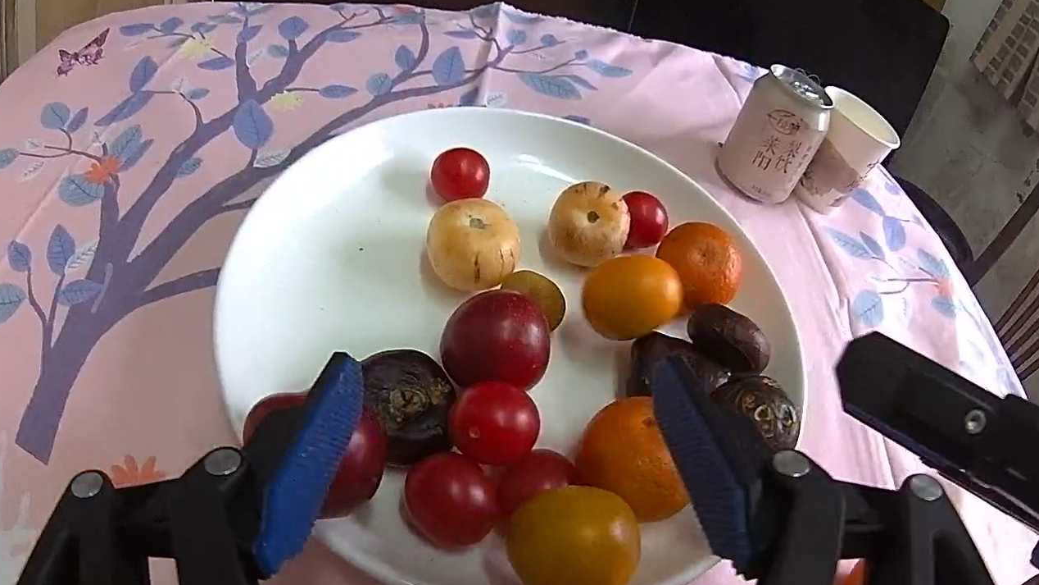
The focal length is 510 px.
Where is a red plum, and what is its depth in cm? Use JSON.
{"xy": [495, 337], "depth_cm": 16.9}
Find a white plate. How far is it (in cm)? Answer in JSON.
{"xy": [317, 253], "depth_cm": 21.9}
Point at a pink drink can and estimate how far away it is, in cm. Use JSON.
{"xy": [776, 134], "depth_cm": 30.4}
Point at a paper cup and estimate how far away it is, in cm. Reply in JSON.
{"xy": [846, 147], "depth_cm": 30.5}
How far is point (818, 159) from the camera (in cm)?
32.8
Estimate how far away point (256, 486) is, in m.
0.067
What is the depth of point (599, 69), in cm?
42.4
